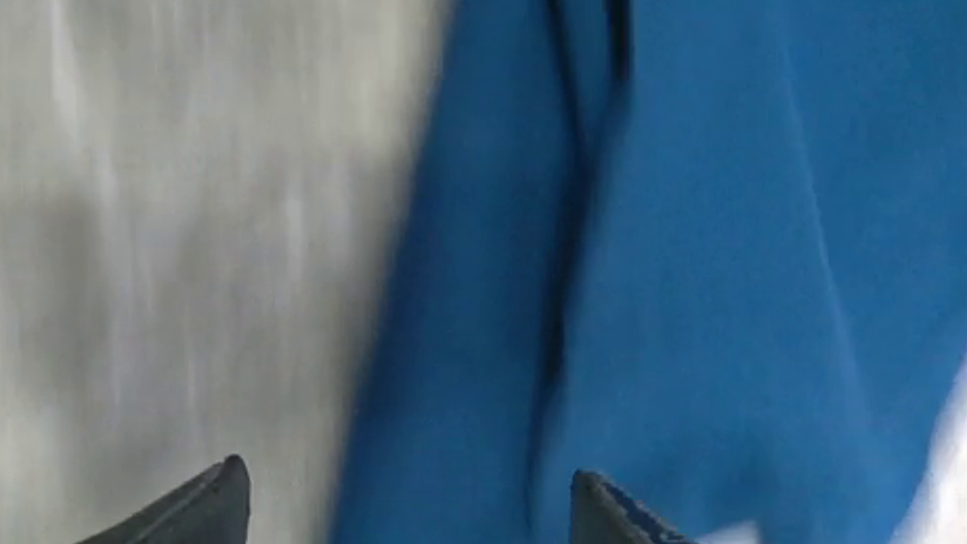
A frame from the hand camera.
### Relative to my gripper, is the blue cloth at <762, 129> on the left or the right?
right

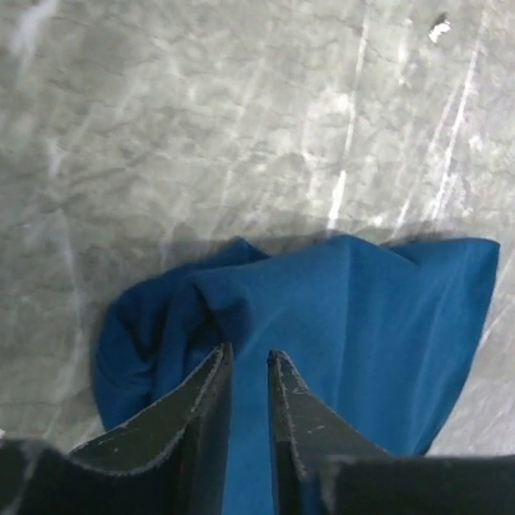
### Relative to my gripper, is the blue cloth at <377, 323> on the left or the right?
right

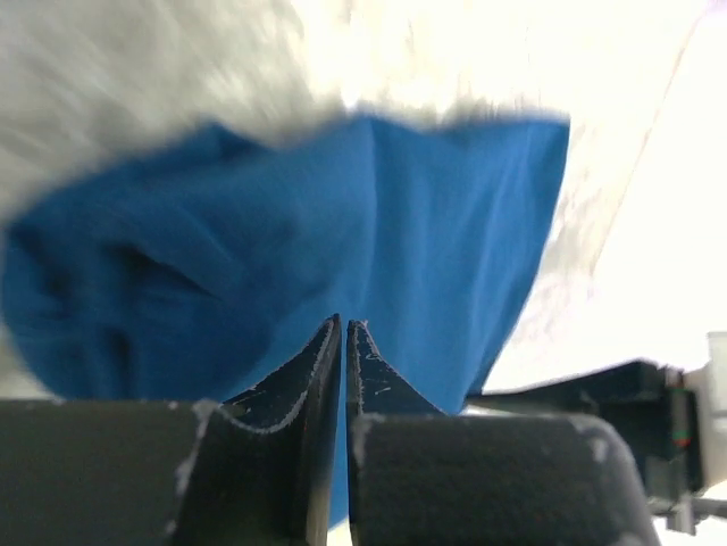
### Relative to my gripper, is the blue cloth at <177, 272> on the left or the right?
left

